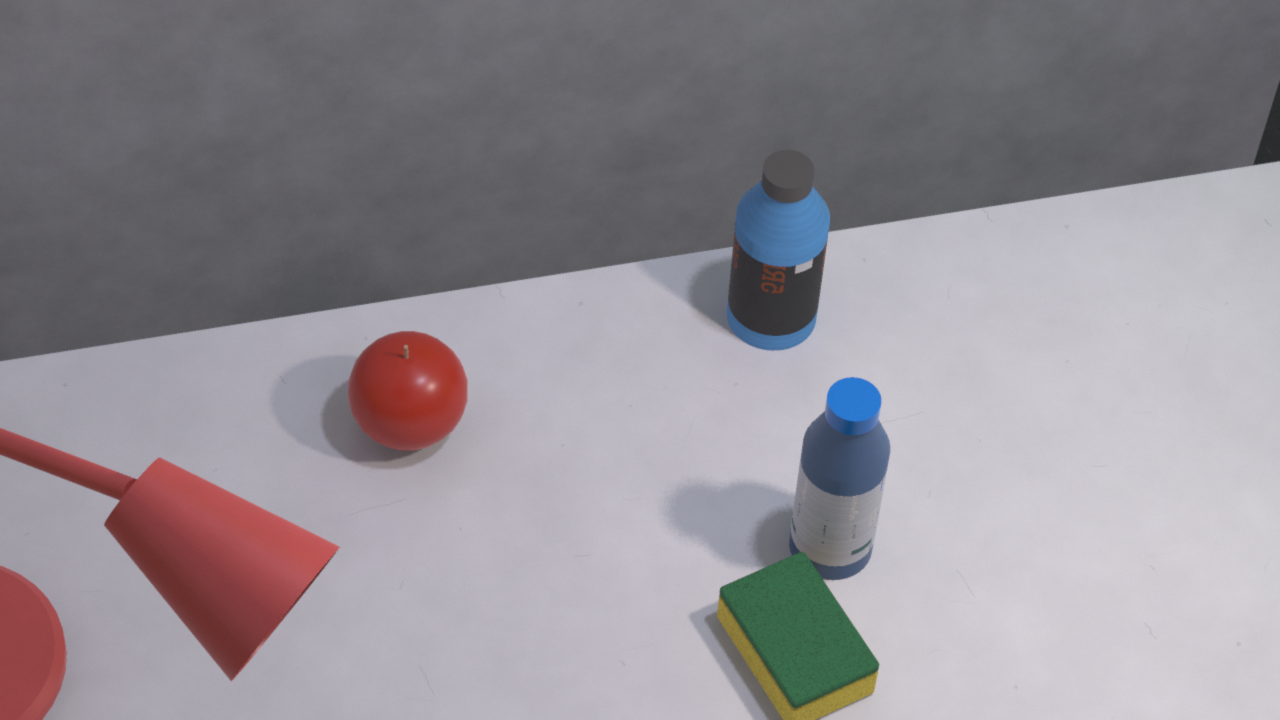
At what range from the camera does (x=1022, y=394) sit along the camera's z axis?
1755 mm

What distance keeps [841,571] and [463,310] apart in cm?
29.7

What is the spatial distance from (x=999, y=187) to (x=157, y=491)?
1256 mm

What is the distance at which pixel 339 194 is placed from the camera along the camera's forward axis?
7.330ft

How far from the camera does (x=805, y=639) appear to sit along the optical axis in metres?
1.607

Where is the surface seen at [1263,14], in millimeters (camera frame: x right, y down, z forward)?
(503, -279, 2317)

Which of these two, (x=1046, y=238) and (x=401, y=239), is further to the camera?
(x=401, y=239)

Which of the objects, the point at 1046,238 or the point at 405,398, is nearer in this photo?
the point at 405,398

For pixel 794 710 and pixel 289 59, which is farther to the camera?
pixel 289 59

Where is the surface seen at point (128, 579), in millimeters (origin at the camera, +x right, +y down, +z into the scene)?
(-294, 126, 1651)

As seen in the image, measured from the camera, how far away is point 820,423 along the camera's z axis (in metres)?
1.587

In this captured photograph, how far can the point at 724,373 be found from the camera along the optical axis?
1.756 metres

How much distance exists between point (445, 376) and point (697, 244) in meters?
0.738

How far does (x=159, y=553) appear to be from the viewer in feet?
4.235

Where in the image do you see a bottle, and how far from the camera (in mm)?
(778,255), 1694 mm

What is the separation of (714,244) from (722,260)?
0.583 meters

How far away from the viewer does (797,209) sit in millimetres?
1682

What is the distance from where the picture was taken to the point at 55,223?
2.186 meters
